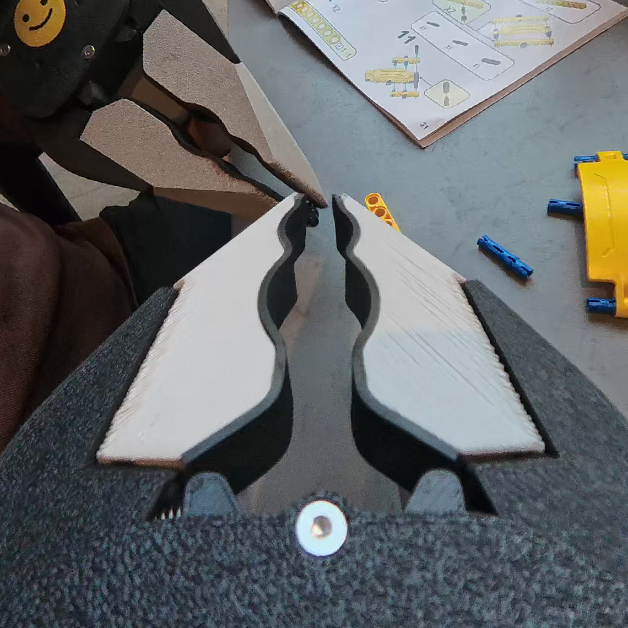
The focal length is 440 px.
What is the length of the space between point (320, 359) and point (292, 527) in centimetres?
12.8

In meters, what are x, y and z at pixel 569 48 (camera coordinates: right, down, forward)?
(0.129, -0.134, 0.199)

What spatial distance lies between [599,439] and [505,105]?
0.612ft

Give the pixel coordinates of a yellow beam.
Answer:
(382,209)

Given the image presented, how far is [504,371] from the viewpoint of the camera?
0.257ft

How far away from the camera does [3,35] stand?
0.175 meters

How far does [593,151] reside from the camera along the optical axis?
0.580ft

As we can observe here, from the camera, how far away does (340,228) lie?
5.16 inches

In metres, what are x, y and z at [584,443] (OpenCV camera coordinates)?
(0.040, 0.018, 0.068)

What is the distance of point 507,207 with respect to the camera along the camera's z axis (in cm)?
18.1

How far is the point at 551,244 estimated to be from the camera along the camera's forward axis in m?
0.169

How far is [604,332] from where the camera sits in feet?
0.499

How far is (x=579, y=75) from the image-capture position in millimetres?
193
